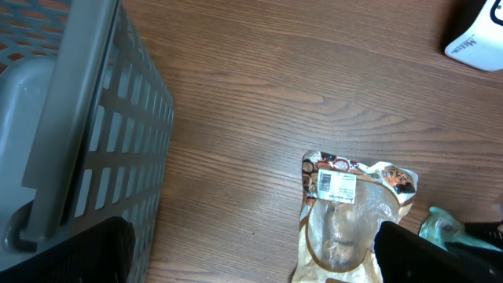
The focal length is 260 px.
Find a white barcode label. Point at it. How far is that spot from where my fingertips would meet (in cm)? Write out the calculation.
Where the fingertips would meet: at (250, 232), depth: about 9.5 cm
White barcode label: at (335, 181), depth: about 34.0 cm
Ahead = object depth - fingertip depth = 34.0 - 9.5 = 24.5 cm
Right of the fingertips: about 11.2 cm
Down from the fingertips: about 1.9 cm
Straight-line distance = sqrt(ahead^2 + right^2 + down^2) = sqrt(24.5^2 + 11.2^2 + 1.9^2) = 27.0 cm
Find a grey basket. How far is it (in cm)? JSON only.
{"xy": [86, 99], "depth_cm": 10.5}
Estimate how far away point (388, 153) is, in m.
0.379
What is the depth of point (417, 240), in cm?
7.5
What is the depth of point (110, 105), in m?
0.144
